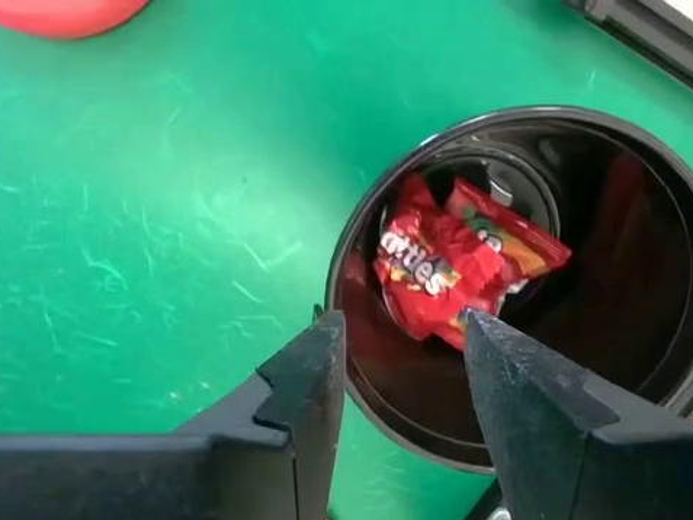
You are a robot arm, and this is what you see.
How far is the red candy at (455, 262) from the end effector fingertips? ~0.132 meters.
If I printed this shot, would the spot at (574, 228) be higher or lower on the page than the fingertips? Higher.
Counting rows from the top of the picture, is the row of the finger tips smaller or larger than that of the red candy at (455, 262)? Larger.
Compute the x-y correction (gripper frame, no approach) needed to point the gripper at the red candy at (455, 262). 0.030 meters to the right; 0.029 meters down.
